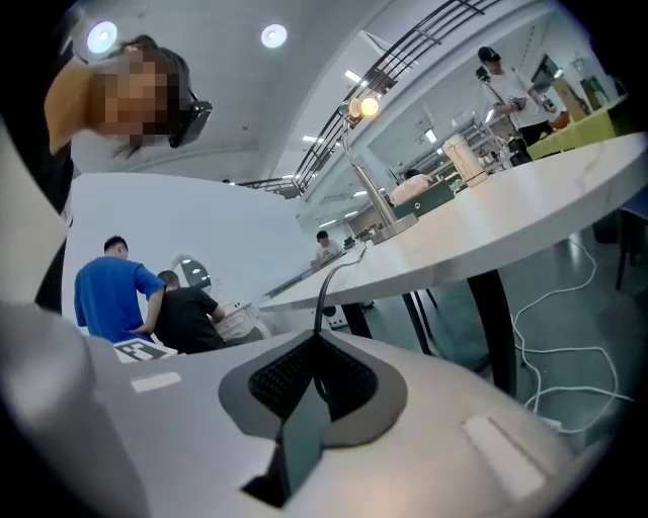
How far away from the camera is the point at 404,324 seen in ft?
3.56

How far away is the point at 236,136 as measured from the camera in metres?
4.02

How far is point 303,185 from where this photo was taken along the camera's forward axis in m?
4.99

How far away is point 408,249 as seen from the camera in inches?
6.11

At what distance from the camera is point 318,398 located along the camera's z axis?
78.3 centimetres

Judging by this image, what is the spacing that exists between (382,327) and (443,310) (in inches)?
20.62

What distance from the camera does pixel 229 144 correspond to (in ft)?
13.69

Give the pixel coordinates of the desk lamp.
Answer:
[362, 106]

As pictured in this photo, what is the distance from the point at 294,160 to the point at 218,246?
19.900ft

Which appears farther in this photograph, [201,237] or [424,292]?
[201,237]

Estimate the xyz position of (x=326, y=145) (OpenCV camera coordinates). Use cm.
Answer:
(15.4, -303.0, 368.7)

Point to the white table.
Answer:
[506,212]

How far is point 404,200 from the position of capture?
1.721 ft

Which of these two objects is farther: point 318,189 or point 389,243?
point 318,189

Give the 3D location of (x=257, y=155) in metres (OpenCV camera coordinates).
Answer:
(-2.570, -4.082, 5.351)

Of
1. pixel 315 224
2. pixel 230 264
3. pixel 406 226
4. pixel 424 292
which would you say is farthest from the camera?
pixel 315 224

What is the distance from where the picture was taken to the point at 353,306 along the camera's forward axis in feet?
1.34

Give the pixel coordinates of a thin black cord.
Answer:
(322, 297)

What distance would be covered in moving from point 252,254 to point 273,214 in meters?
0.76

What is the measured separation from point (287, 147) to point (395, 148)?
408.4 cm
